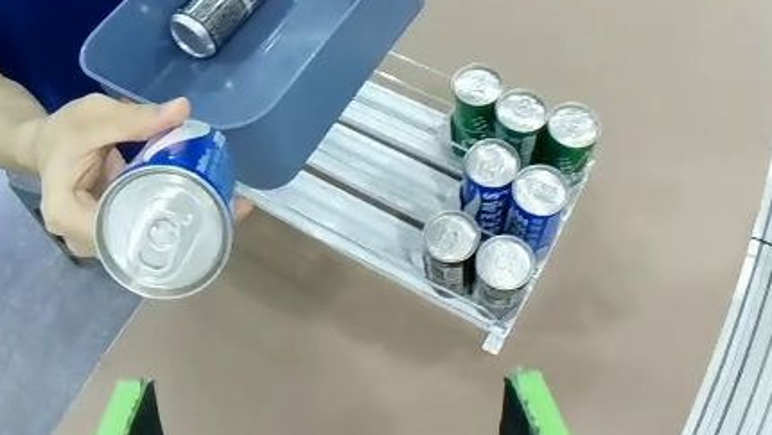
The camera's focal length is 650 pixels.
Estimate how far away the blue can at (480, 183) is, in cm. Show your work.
Physical size ≈ 4.3 cm
Edge pixels: (464, 179), (509, 190)
Apparent size = √((509 - 464)² + (190 - 179)²) = 46 px
Depth = focal length · physical size / apparent size = 650 · 4.3 / 46 = 60.8 cm
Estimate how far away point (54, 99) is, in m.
0.66
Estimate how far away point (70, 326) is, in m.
1.71
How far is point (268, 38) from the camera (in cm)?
59.8
